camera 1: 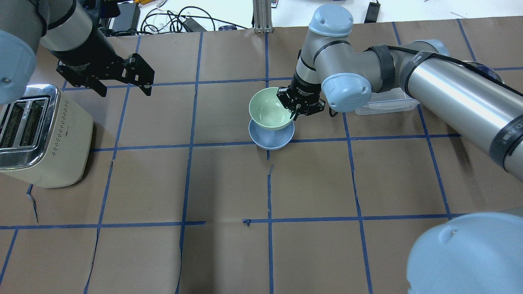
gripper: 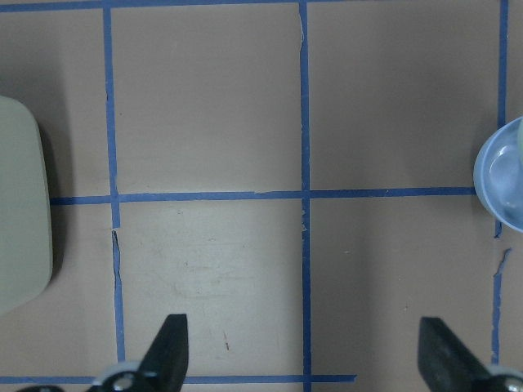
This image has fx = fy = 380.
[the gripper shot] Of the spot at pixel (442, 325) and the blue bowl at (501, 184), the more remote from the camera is the blue bowl at (501, 184).
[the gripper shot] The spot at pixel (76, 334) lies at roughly 0.50 metres from the camera.
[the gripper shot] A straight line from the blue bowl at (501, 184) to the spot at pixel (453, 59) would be 0.16 metres long.
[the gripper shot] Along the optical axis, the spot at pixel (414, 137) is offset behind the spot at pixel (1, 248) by 0.07 metres.
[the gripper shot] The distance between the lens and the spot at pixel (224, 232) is 0.48 metres.
